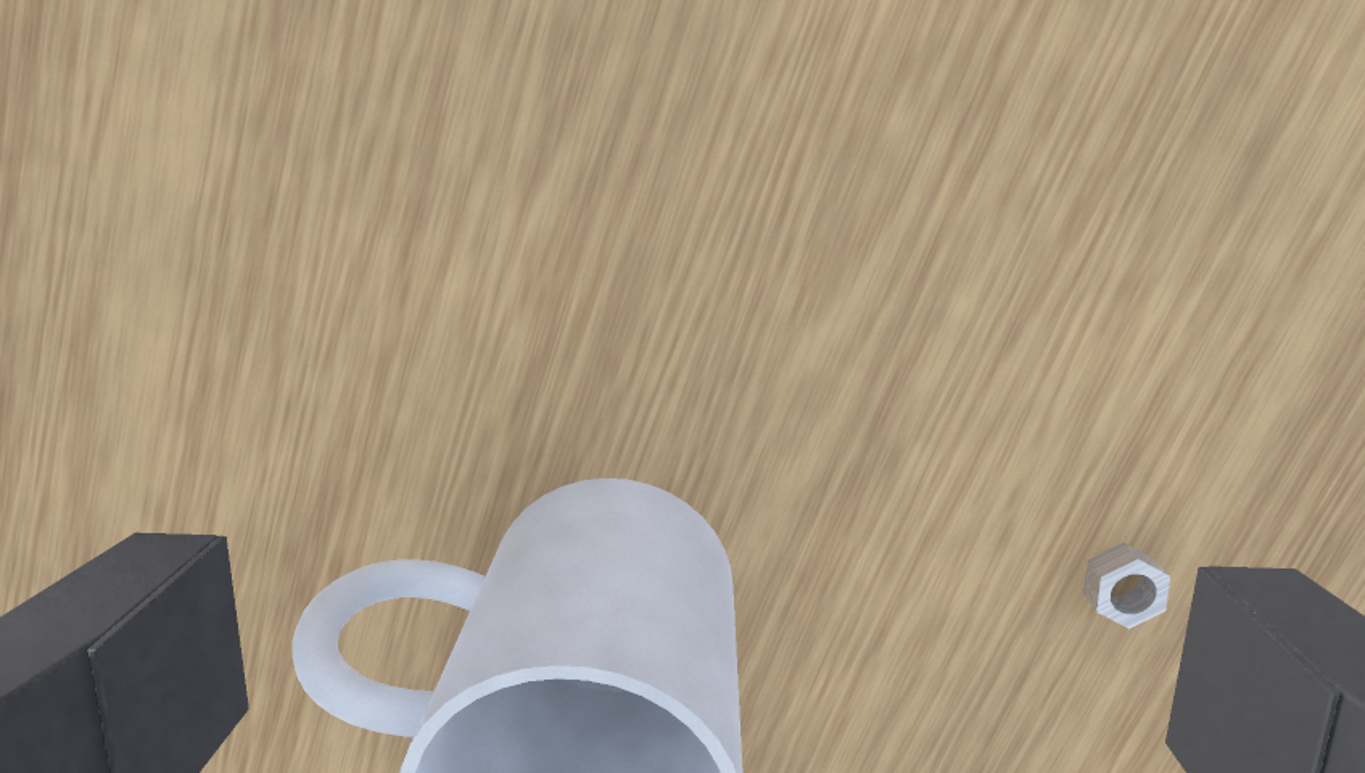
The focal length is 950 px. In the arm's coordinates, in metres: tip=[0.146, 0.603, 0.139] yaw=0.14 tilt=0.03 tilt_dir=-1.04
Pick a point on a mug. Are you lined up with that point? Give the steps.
Mug: pixel (564, 615)
Where the gripper would land: (705, 307)
Error right in the image ≈ -0.028 m
Error up in the image ≈ -0.051 m
Image right, in the arm's axes = (cos(yaw), sin(yaw)) = (cos(0.14), sin(0.14)) = (0.990, 0.140)
Image up, in the arm's axes = (-sin(yaw), cos(yaw)) = (-0.140, 0.990)
Move = error right · image right + error up · image up = -0.028 · (0.990, 0.140) + (-0.051) · (-0.140, 0.990) = (-0.021, -0.054) m
Target = tip + move = (0.146, 0.603) + (-0.021, -0.054) = (0.125, 0.549) m
Length of the move = √((-0.021)² + (-0.054)²) = 0.058 m
Lined up (within 0.02 m)? 0.058 ≥ 0.02, so no
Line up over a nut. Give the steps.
Nut: pixel (1130, 603)
Where the gripper would land: (705, 307)
Error right in the image ≈ 0.125 m
Error up in the image ≈ -0.083 m
Image right, in the arm's axes = (cos(yaw), sin(yaw)) = (cos(0.14), sin(0.14)) = (0.990, 0.140)
Image up, in the arm's axes = (-sin(yaw), cos(yaw)) = (-0.140, 0.990)
Move = error right · image right + error up · image up = 0.125 · (0.990, 0.140) + (-0.083) · (-0.140, 0.990) = (0.135, -0.065) m
Target = tip + move = (0.146, 0.603) + (0.135, -0.065) = (0.281, 0.538) m
Length of the move = √(0.135² + (-0.065)²) = 0.150 m
Already lined up (within 0.02 m)? 0.150 ≥ 0.02, so no
